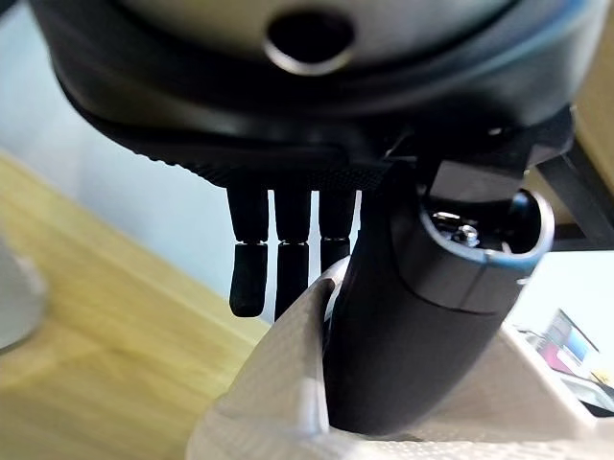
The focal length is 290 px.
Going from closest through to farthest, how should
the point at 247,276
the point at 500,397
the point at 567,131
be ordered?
the point at 567,131 < the point at 500,397 < the point at 247,276

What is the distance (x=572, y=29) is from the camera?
0.041m

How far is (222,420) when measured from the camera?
0.210ft

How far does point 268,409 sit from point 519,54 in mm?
76

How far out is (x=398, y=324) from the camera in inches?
2.41

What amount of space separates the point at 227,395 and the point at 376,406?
0.122ft

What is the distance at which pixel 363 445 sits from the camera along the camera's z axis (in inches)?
1.99

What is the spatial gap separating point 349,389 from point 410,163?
0.190ft

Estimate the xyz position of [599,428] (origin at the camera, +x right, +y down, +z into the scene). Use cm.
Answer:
(6.5, 4.4, 6.7)

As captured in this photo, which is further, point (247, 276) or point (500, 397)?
point (247, 276)

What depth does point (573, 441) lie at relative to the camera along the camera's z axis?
0.215 feet

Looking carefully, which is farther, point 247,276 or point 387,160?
point 247,276

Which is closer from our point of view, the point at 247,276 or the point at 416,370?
the point at 416,370

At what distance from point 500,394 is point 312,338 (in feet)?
0.180

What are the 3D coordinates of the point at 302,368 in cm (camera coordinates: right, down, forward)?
(-0.4, 2.8, 6.5)

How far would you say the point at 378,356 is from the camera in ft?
0.220

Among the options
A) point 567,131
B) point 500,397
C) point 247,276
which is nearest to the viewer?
point 567,131

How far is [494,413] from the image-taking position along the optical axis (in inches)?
3.17

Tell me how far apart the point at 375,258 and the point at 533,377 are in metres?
0.058

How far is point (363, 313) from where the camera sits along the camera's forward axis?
2.59 inches

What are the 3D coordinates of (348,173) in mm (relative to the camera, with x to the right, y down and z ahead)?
(8, -19, 82)

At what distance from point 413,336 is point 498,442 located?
0.047 metres

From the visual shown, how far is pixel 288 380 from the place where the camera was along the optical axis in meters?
0.063
